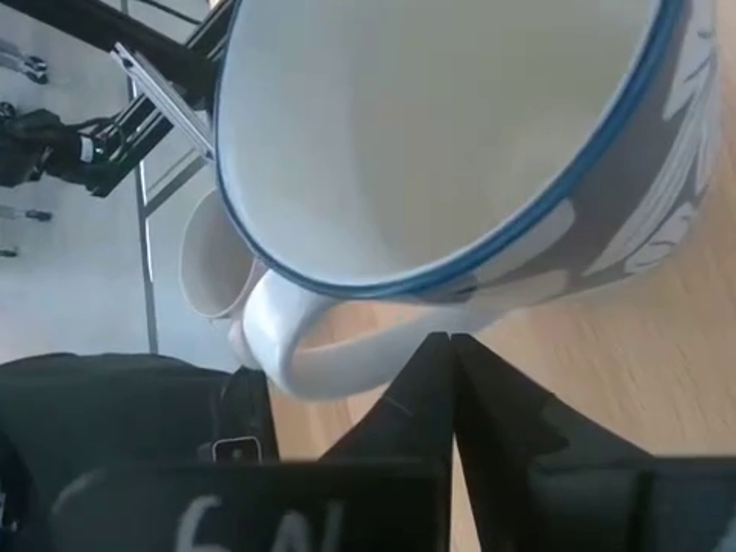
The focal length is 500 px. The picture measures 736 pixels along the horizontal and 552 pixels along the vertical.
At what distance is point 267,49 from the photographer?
0.135 metres

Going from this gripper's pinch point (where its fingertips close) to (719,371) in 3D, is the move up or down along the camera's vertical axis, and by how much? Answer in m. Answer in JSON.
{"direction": "down", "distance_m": 0.030}

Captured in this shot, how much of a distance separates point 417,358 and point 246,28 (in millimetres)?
100

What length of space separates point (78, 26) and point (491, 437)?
0.593m

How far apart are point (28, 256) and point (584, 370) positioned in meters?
3.487

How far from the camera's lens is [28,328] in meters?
2.943

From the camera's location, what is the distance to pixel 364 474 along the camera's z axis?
1.40 inches

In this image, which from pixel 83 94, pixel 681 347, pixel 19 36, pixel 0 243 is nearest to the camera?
pixel 681 347

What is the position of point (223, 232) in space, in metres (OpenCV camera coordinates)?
(-0.116, -0.035, 0.413)

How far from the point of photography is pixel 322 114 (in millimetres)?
139

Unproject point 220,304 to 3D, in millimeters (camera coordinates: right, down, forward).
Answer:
(-107, 21, 375)

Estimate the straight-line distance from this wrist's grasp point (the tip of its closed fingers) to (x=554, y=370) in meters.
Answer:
0.212

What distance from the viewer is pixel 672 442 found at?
250 mm

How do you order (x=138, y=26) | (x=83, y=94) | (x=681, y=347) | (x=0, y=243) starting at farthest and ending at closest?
(x=0, y=243) > (x=83, y=94) > (x=138, y=26) > (x=681, y=347)

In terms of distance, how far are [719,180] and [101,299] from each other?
269.8cm

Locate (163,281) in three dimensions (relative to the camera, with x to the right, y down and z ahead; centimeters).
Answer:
(-88.3, 2.3, 224.0)

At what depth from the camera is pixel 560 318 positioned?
0.295 m

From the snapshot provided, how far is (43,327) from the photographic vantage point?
283.6 cm

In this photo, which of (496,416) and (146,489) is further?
(496,416)

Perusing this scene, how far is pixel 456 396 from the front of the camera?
0.087m

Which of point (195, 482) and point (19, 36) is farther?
point (19, 36)

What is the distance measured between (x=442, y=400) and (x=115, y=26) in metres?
0.580

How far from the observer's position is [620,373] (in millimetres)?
271

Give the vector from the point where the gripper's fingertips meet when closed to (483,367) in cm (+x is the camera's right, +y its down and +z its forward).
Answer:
(0.2, -0.3, -2.4)

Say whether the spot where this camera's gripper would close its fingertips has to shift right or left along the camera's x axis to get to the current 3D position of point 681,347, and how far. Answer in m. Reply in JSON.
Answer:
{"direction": "right", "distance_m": 0.147}

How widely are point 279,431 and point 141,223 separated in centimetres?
217.7

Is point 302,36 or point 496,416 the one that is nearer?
point 496,416
